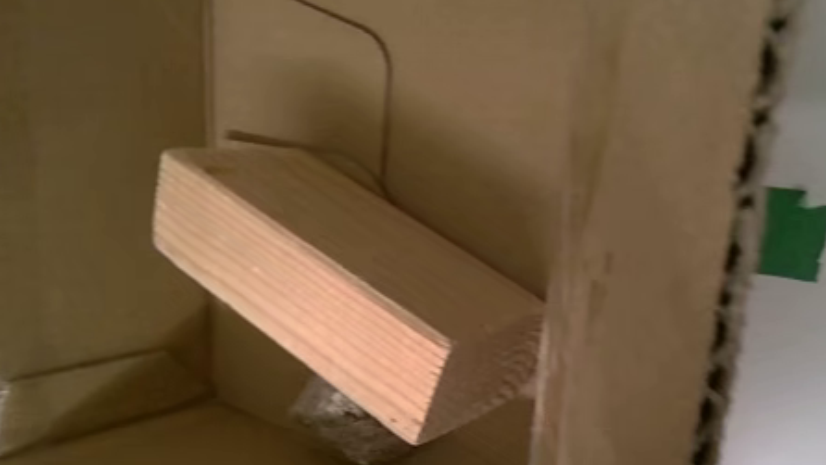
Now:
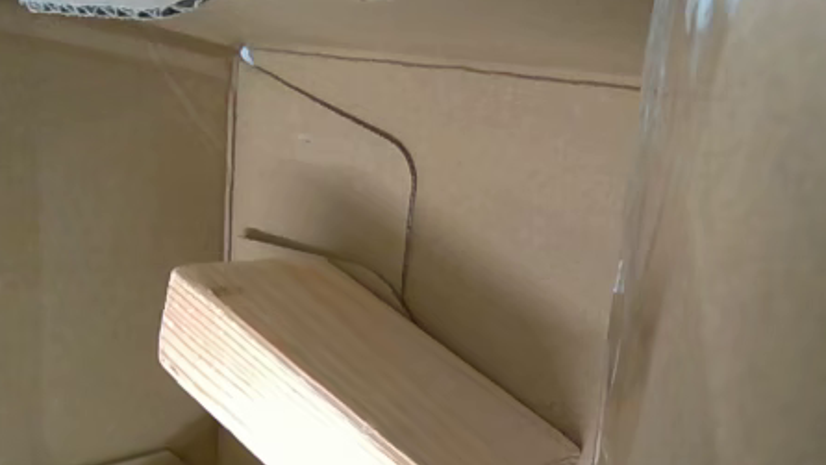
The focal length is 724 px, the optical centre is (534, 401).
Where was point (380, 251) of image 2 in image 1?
[359, 138]
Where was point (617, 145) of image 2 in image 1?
[577, 17]
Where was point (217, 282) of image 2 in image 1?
[207, 163]
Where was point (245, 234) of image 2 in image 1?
[227, 135]
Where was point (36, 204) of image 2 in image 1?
[26, 98]
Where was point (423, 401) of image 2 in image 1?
[406, 263]
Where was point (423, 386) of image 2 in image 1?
[405, 252]
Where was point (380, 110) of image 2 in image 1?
[352, 1]
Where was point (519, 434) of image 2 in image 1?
[496, 293]
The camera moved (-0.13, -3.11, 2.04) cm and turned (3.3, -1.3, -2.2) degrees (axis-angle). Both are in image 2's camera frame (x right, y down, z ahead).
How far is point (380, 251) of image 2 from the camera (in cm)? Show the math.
In image 1: (359, 138)
Lens distortion: small
Without the rotation = (359, 138) rotated by (-3.3, 1.3, 2.2) degrees = (389, 179)
Parallax in y = 179 - 251 = -72 px
Pixels from centre = 179 - 401 = -222 px
Depth = (focal length * move down - pixels from centre * move ahead) / parallax = (724 * (-3.11) - (-222) * 2.04) / (-72) = (-2251.64 - (-452.88)) / (-72) = -1798.76 / (-72) = 25.0 cm
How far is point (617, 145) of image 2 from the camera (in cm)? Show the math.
In image 1: (577, 17)
Lens distortion: small
Without the rotation = (577, 17) rotated by (-3.3, 1.3, 2.2) degrees = (606, 70)
Parallax in y = 70 - 145 = -75 px
Pixels from centre = 70 - 401 = -331 px
Depth = (focal length * move down - pixels from centre * move ahead) / parallax = (724 * (-3.11) - (-331) * 2.04) / (-75) = (-2251.64 - (-675.24)) / (-75) = -1576.4 / (-75) = 21.0 cm
